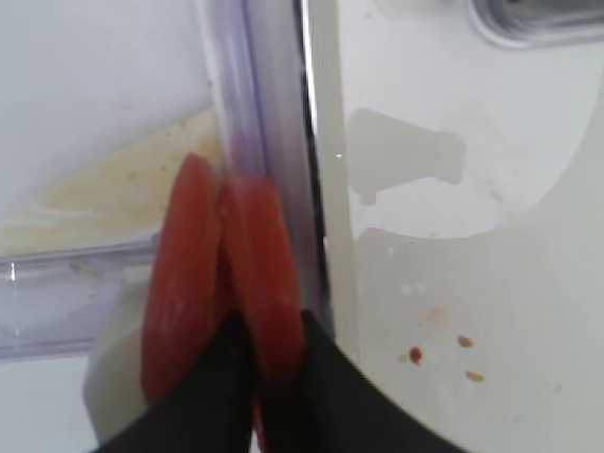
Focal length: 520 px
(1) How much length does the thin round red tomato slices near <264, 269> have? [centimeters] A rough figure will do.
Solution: Approximately 4 cm.
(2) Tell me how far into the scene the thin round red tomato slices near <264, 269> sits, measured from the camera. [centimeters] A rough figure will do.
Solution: The camera is 9 cm from the thin round red tomato slices near <264, 269>.
